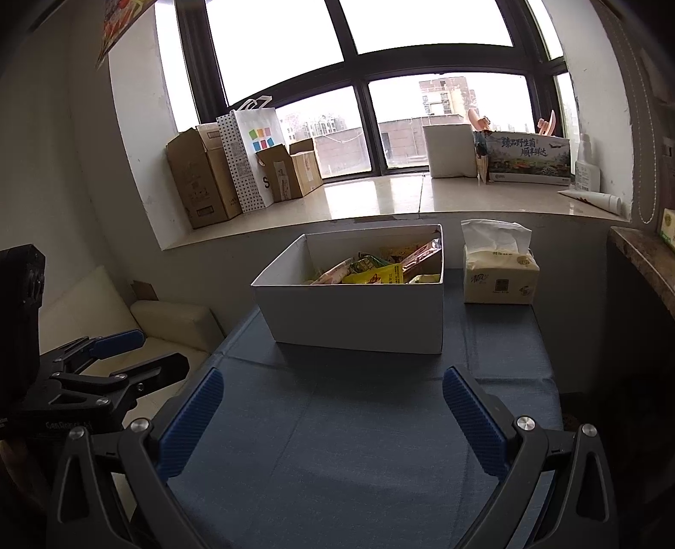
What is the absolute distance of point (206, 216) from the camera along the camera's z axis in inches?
36.98

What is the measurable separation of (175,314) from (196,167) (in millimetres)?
586

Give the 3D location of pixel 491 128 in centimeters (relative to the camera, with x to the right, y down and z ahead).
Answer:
(55.7, -53.9, 73.2)

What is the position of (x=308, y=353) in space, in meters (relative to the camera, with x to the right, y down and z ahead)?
(-0.048, 0.128, 0.413)

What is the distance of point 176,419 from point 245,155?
3.097 feet

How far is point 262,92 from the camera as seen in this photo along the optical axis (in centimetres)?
96.3

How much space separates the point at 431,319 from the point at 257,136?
0.923 metres

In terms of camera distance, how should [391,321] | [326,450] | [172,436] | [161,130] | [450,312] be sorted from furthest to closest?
[161,130] → [450,312] → [391,321] → [326,450] → [172,436]

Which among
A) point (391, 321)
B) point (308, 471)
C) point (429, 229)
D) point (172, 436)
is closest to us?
point (172, 436)

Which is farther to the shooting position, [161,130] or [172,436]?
[161,130]

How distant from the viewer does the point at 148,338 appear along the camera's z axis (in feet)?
3.504

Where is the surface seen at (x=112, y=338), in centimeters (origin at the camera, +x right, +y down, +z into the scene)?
(-20.3, 5.4, 16.8)

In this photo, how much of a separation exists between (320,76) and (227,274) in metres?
0.872

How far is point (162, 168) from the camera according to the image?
0.829 m

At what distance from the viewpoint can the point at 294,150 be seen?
1056 mm

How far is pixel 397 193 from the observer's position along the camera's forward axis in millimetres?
686

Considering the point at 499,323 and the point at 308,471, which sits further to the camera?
the point at 499,323

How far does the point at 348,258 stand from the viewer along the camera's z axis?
547mm

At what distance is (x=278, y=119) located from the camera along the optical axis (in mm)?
1013

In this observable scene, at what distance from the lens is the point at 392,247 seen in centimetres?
50.4

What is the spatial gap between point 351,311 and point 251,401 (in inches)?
7.83

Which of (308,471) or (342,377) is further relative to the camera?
(342,377)

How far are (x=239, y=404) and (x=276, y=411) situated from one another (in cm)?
6.7
